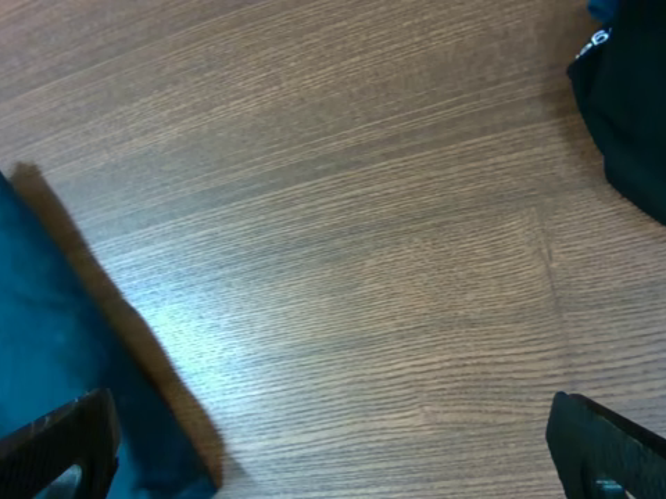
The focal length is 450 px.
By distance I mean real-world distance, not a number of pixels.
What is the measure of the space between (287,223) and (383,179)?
0.062 m

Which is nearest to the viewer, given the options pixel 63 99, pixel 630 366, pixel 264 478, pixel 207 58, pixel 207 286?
pixel 630 366

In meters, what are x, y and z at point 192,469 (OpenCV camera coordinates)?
(-0.080, 0.125, 0.255)

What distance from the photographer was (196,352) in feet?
0.890

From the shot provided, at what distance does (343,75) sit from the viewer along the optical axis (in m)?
0.271

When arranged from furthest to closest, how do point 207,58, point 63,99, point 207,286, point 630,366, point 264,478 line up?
point 63,99, point 207,58, point 207,286, point 264,478, point 630,366

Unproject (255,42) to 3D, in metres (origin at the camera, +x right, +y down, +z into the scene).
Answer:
(-0.050, -0.135, 0.292)

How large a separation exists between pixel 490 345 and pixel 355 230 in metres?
0.094

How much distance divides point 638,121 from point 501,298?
103 millimetres

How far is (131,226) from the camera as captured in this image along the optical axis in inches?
11.73

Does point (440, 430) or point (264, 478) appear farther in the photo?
point (264, 478)

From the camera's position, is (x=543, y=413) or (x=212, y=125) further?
(x=212, y=125)

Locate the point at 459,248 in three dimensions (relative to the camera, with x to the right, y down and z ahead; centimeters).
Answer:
(6.7, 0.0, 23.7)

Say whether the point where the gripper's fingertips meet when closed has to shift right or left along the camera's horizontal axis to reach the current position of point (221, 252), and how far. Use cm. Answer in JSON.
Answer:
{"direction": "left", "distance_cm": 7.0}

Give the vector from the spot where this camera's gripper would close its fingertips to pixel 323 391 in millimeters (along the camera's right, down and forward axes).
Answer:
(-7, 43, 151)

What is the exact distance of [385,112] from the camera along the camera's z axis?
0.260m

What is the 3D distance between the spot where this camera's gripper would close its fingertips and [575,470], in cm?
4.7

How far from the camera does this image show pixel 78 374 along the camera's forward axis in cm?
26.9

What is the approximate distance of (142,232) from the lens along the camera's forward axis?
295 mm

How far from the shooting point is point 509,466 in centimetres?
21.5

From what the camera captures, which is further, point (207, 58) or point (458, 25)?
point (207, 58)

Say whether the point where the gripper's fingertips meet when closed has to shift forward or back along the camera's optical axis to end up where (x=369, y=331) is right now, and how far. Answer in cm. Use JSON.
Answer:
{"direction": "forward", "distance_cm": 14.9}

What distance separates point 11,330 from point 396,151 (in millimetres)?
267

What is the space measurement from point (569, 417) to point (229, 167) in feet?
0.794

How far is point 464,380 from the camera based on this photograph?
227mm

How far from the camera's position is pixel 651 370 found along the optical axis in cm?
20.5

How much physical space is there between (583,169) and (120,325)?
0.937 ft
